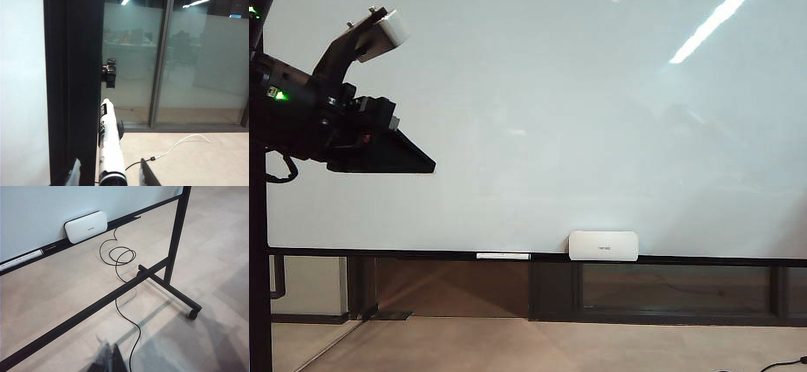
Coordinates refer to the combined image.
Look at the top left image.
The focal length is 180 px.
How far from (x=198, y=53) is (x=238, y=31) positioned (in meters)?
0.395

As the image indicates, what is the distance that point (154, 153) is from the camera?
4.945ft

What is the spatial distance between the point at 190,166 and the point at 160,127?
49.2 centimetres

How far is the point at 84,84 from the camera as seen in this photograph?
115 millimetres

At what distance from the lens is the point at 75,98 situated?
0.383ft

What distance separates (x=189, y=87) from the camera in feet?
5.580

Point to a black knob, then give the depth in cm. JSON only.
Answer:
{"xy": [110, 72], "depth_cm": 12.3}

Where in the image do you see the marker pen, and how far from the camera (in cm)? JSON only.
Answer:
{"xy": [110, 145], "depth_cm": 11.7}

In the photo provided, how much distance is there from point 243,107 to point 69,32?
7.116 ft

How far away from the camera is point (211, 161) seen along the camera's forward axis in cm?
148.2

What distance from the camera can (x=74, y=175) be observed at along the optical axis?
0.086 meters

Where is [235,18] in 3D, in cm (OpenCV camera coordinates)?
(93.3, -64.0, 152.3)

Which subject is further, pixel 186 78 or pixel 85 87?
pixel 186 78

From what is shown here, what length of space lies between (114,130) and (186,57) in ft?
5.223

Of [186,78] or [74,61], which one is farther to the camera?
[186,78]

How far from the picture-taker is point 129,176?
4.092 ft

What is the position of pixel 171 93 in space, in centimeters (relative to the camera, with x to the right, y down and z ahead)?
(43.2, 0.3, 169.6)

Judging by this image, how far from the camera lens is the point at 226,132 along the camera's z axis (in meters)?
1.919
